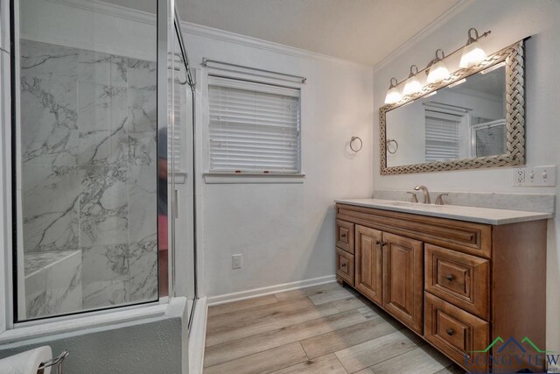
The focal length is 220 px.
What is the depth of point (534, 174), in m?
1.179
